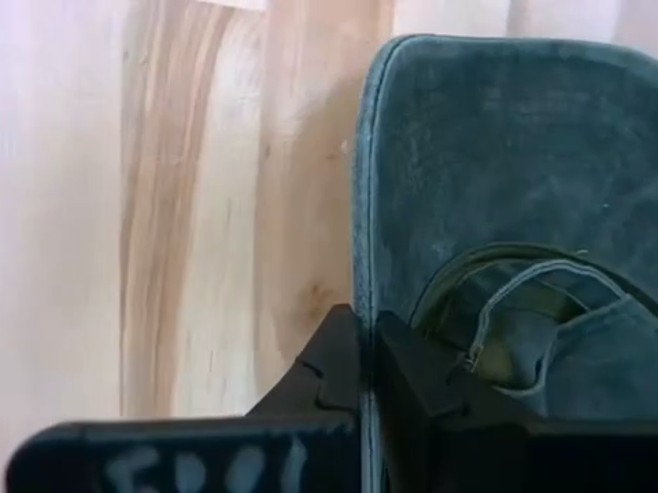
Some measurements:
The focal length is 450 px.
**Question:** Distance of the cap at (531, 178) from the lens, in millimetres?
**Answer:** ~173 mm

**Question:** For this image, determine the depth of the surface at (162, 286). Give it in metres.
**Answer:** ~0.18 m

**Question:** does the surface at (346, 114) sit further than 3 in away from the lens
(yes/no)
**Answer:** Yes

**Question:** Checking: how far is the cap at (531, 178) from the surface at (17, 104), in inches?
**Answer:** ~8 in

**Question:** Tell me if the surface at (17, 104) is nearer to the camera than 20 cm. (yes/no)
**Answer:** Yes

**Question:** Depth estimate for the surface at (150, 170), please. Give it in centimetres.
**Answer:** ~17 cm

